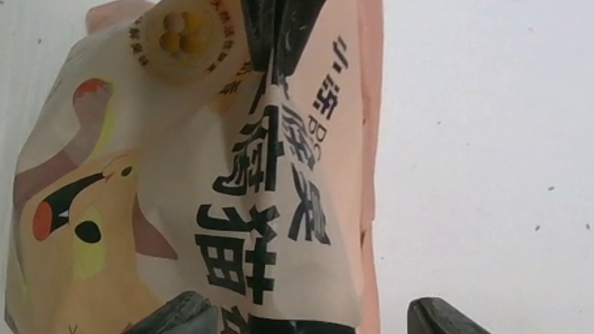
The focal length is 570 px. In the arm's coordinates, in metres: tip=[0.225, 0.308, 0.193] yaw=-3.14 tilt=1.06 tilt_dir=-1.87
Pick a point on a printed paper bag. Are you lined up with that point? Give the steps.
Printed paper bag: at (195, 180)
Where the gripper would land, going straight down: (310, 309)
Gap right in the image: about -0.025 m
Gap up in the image: about 0.036 m
Image right, in the arm's axes = (cos(yaw), sin(yaw)) = (cos(-3.14), sin(-3.14)) = (-1.000, -0.002)
Image up, in the arm's axes = (-sin(yaw), cos(yaw)) = (0.002, -1.000)
Move = gap right * image right + gap up * image up = -0.025 * (-1.000, -0.002) + 0.036 * (0.002, -1.000) = (0.025, -0.036) m
New position = tip + move = (0.225, 0.308) + (0.025, -0.036) = (0.250, 0.272) m
Length of the move = sqrt(0.025^2 + (-0.036)^2) = 0.044 m
Lined up (within 0.02 m)? 0.044 >= 0.02, so no
